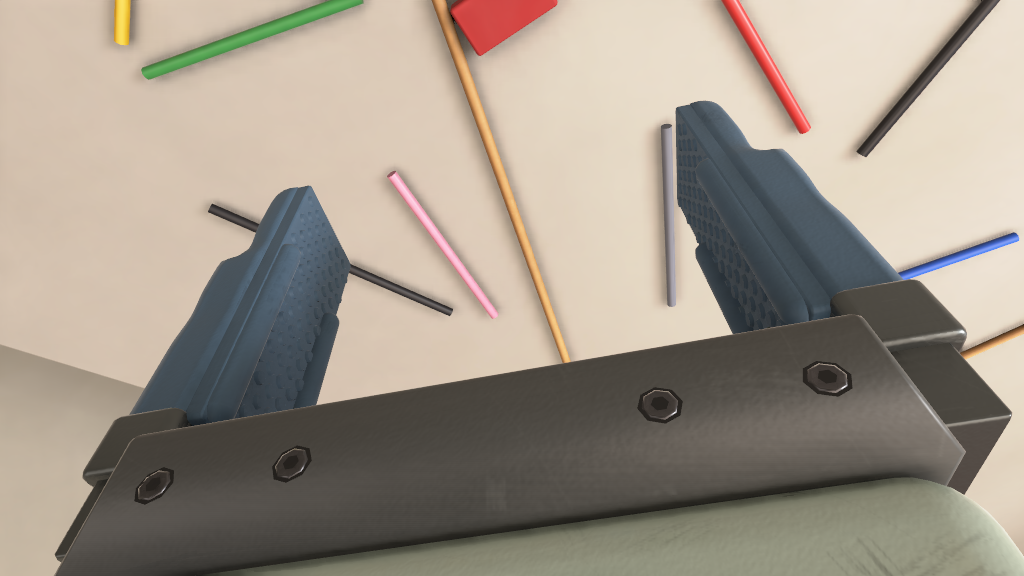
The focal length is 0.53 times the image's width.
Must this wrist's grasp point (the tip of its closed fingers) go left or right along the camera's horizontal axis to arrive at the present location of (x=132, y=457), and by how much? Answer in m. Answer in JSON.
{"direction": "left", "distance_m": 0.045}

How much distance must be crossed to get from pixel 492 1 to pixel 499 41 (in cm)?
2.0

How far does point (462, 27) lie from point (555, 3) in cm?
5.0

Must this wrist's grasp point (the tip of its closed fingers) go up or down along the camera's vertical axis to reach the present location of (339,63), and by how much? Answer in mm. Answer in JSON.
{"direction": "up", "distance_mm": 100}

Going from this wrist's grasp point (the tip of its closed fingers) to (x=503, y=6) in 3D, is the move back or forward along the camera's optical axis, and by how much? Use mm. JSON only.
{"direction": "forward", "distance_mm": 135}

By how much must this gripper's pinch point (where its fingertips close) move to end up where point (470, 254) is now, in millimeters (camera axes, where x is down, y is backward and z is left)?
(2, -251, 26)

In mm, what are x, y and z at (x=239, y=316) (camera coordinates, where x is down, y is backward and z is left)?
(6, -108, 53)

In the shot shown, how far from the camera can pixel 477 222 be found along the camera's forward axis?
1.263ft

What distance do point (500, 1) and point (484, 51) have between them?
0.026 meters

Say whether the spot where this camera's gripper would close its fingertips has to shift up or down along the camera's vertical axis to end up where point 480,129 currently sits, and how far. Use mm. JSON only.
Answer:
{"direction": "up", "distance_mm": 69}

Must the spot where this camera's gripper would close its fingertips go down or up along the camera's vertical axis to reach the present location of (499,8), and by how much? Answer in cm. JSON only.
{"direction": "up", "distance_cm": 11.8}

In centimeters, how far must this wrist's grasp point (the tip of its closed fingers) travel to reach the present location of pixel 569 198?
23.1

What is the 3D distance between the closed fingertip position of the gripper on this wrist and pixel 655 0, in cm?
21.1

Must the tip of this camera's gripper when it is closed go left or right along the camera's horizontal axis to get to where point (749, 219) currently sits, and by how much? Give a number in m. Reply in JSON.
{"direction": "right", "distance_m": 0.046}

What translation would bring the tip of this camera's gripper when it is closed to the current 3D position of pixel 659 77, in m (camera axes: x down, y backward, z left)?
(-0.097, -0.174, -0.090)

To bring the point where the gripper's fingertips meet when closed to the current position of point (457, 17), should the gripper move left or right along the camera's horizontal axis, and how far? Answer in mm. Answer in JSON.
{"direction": "left", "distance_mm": 25}

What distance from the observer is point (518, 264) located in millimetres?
410

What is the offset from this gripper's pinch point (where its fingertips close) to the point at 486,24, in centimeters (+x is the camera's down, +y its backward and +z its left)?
(-11.2, -14.1, 1.0)

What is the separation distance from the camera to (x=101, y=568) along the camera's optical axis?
60 millimetres

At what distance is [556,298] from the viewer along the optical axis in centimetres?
43.3
